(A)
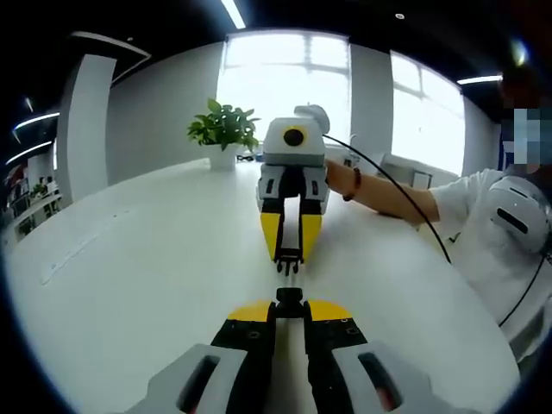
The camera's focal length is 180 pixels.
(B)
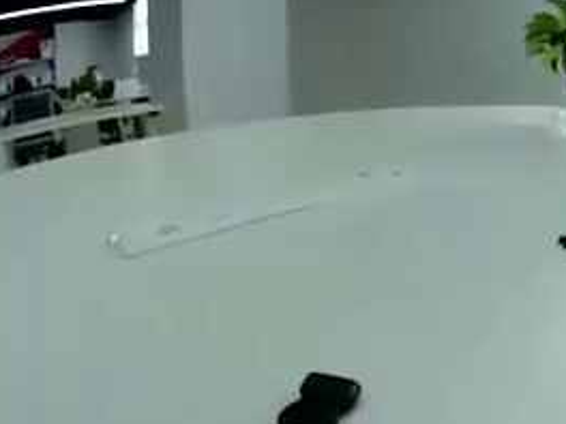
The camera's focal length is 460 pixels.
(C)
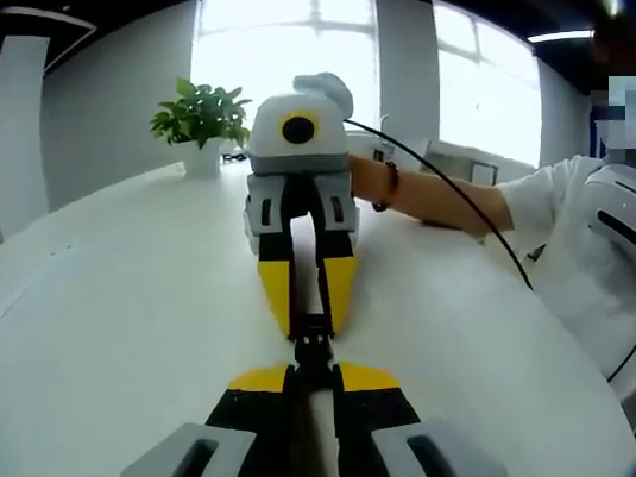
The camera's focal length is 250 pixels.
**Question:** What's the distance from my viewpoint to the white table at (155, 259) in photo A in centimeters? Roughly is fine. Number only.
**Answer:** 17

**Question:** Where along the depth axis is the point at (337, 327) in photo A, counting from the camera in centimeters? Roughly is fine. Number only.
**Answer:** 7

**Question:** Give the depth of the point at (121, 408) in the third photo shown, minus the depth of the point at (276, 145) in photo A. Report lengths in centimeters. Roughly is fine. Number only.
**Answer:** -13

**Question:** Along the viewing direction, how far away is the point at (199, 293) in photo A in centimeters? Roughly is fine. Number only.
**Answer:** 14

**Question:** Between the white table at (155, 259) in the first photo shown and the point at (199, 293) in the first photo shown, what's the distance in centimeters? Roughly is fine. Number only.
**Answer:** 9

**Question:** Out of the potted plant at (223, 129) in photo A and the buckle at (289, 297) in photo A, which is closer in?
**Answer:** buckle

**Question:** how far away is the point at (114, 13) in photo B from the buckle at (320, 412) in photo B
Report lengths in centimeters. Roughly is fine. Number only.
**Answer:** 601

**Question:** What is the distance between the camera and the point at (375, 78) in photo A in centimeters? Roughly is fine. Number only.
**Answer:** 162

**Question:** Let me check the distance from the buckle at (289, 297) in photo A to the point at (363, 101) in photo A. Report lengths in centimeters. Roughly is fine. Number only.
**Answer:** 242

